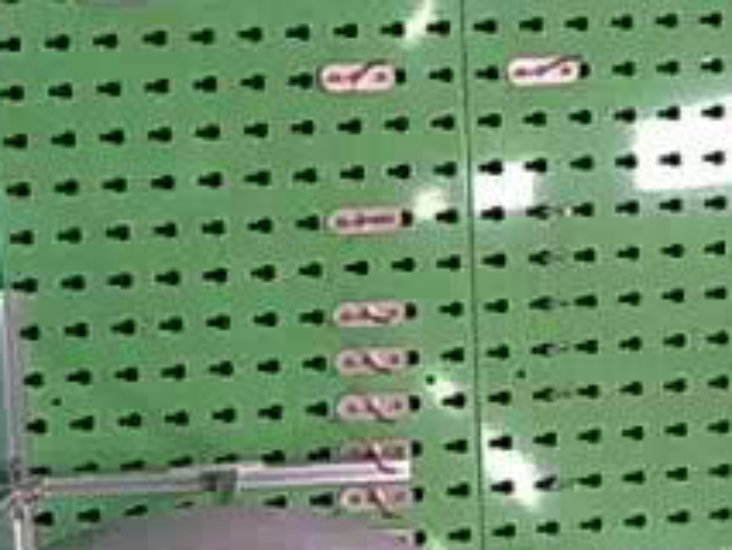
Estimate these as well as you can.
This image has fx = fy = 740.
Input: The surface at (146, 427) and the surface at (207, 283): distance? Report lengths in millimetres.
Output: Approximately 168 mm.
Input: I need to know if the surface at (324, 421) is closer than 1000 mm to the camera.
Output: Yes.
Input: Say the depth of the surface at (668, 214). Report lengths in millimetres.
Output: Approximately 843 mm.
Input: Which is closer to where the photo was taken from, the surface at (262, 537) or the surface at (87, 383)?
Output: The surface at (262, 537).
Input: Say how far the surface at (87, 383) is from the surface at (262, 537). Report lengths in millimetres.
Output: Approximately 580 mm.
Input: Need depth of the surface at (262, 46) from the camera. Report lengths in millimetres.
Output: Approximately 769 mm.
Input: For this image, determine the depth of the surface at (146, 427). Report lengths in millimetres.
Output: Approximately 770 mm.
